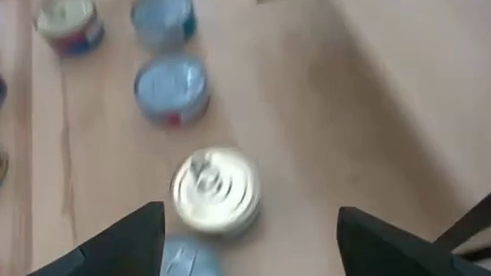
Q: Suppose the planner flips the frame vertically. Which side, left or right, holds the blue-lidded tin near (170, 84)?
A: left
Q: Which half of a mirrored copy of this photo contains the blue-lidded tin near (170, 84), right or left?
A: right
